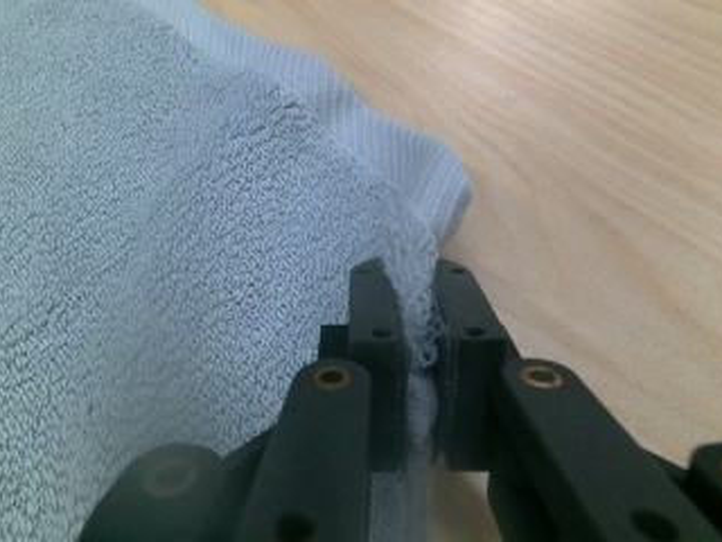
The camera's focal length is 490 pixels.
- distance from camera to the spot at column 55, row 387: 0.10 meters
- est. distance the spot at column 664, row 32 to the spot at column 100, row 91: 0.19 meters
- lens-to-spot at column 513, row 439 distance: 0.06 meters
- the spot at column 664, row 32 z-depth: 0.15 meters
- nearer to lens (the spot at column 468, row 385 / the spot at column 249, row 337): the spot at column 468, row 385
